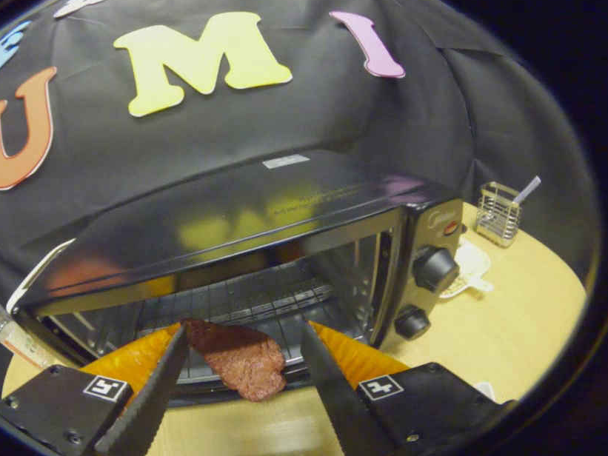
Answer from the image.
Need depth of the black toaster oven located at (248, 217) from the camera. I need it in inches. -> 5.3 inches
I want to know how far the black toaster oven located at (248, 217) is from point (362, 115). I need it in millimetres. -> 525 millimetres
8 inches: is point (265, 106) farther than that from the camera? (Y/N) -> Y
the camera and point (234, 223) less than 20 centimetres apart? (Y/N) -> Y
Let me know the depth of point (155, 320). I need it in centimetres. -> 21.4 centimetres
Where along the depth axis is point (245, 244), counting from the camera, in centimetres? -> 10.6 centimetres
